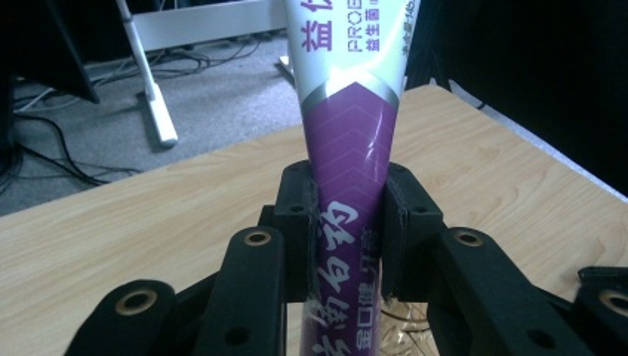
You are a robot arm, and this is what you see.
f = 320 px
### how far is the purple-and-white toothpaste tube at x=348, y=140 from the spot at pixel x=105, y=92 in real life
76.1 inches.

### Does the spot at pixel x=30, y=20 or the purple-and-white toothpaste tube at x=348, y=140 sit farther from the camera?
The spot at pixel x=30, y=20.

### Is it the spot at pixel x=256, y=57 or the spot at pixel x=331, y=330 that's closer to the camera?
The spot at pixel x=331, y=330.

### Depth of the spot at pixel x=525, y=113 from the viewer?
44.6 inches.

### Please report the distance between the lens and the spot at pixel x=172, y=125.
57.9 inches.

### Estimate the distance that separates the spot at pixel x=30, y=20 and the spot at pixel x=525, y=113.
73.8 inches.

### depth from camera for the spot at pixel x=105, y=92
64.3 inches.

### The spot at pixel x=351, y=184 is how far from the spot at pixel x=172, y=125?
61.1 inches.

